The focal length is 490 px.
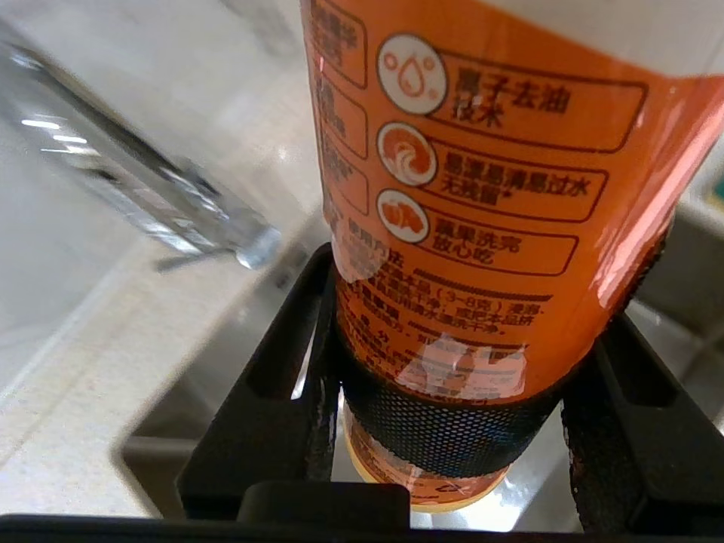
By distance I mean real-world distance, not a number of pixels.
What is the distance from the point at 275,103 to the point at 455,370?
510 millimetres

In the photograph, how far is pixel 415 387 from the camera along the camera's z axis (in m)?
0.075

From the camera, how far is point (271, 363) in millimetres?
79

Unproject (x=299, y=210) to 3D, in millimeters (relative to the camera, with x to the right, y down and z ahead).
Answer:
(-65, -66, 529)

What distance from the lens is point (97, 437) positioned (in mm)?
498

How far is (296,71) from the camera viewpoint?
52.8 centimetres

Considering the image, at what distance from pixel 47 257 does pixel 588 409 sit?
0.496m

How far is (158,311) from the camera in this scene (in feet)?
1.765

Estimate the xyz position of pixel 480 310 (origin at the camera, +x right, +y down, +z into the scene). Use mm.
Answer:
(15, 5, 60)

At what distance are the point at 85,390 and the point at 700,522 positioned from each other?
57.8cm

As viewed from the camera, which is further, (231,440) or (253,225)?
(253,225)

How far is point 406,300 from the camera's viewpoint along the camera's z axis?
63mm

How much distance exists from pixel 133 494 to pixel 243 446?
1.549ft

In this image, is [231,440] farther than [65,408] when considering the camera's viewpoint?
No

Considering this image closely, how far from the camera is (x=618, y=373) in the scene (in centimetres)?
7.7

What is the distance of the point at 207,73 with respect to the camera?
1.510 ft

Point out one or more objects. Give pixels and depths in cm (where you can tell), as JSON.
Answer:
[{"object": "chrome tap", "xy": [142, 188]}, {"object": "orange detergent bottle", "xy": [489, 188], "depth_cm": 4.9}]
